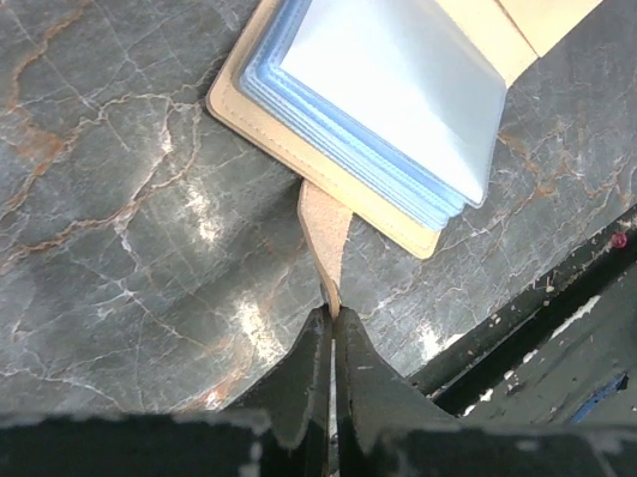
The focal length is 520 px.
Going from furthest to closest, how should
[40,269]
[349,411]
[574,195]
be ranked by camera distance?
[574,195], [40,269], [349,411]

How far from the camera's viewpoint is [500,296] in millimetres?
239

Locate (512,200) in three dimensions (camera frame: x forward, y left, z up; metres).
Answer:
(0.234, -0.089, 0.017)

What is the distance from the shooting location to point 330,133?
0.560 feet

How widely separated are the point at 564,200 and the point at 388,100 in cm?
12.9

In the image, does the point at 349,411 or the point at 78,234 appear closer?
the point at 349,411

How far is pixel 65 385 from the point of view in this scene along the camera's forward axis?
0.150 meters

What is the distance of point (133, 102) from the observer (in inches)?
5.88

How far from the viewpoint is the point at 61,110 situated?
0.462ft

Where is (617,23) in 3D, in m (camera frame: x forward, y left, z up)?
(0.256, -0.150, 0.108)

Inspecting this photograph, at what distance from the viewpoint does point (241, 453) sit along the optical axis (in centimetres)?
3.2

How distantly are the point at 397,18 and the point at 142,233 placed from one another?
0.110 m

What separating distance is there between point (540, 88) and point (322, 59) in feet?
0.403

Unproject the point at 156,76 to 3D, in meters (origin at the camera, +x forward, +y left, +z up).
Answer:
(0.151, 0.046, 0.046)

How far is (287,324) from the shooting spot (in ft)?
0.602

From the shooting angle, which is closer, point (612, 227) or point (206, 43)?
point (206, 43)

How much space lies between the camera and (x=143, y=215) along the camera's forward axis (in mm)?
154

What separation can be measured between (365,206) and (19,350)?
115 mm

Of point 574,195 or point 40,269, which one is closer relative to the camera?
point 40,269

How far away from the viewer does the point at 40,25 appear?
0.136 metres

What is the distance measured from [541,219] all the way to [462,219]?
0.054 m

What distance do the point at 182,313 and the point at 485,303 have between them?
138 mm

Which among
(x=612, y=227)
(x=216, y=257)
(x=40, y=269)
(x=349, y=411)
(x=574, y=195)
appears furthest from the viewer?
(x=612, y=227)
